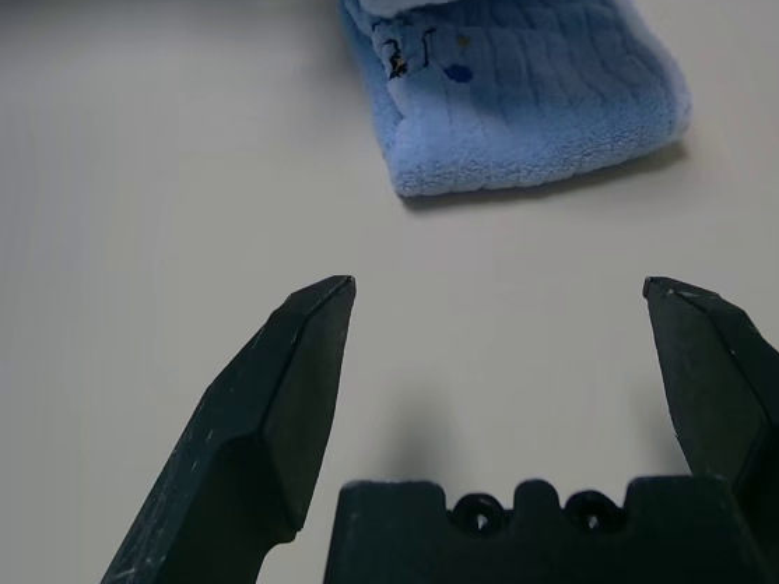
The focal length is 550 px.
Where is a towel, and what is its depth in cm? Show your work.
Location: (513, 70)
Edges: (357, 55), (665, 50)
Span in pixels = √((665 - 357)² + (55 - 50)²) = 308 px
True span ≈ 13.3 cm
Distance = focal length · true span / span in pixels = 550 · 13.3 / 308 = 23.8 cm
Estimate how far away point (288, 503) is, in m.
0.083
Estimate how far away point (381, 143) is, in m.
0.222
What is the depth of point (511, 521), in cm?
6.1
